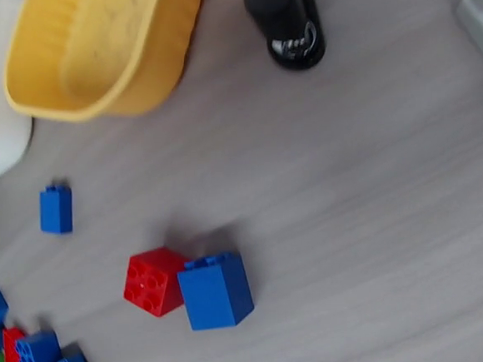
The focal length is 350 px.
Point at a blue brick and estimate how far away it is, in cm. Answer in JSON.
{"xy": [214, 282], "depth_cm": 20.3}
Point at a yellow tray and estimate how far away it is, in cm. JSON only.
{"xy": [101, 45], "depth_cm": 25.9}
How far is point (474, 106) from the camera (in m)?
0.146
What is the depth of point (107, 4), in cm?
25.2
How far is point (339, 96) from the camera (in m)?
0.186
